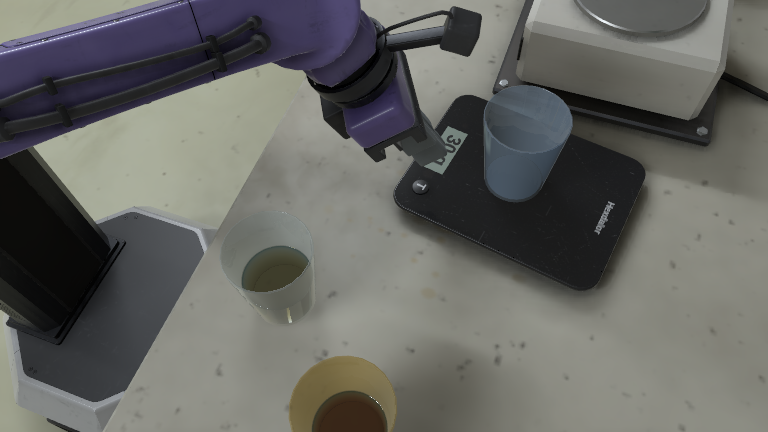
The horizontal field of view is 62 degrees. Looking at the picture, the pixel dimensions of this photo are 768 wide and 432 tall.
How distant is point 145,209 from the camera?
4.771 ft

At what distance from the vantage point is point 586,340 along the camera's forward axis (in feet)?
1.94

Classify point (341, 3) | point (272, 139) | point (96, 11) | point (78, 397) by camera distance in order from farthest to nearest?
1. point (96, 11)
2. point (78, 397)
3. point (272, 139)
4. point (341, 3)

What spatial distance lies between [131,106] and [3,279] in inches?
35.59

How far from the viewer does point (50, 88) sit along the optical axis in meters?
0.33

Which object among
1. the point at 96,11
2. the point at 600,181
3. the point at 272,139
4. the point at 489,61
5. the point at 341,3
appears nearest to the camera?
the point at 341,3

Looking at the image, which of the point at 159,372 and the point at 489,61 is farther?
the point at 489,61

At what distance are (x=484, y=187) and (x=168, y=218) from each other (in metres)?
0.96

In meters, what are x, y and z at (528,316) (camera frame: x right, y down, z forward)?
(0.136, 0.094, 0.604)

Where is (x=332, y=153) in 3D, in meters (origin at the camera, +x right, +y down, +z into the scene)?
(-0.057, -0.069, 0.711)

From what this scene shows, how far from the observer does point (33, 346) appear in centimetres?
127.5

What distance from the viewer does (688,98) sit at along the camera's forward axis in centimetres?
66.8

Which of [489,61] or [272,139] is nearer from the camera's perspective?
[272,139]

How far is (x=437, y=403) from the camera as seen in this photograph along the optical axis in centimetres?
56.5

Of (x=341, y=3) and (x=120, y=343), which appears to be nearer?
(x=341, y=3)

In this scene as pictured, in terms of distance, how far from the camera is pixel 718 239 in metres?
0.64

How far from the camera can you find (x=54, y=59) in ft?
1.10

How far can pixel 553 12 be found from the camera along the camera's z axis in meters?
0.67

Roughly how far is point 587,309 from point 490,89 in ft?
0.94

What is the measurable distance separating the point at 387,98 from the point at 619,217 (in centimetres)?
29.0

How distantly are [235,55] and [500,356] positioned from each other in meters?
0.36

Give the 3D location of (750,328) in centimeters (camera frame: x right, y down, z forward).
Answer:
(33.6, 10.3, 59.0)

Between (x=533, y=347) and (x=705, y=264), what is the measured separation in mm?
194
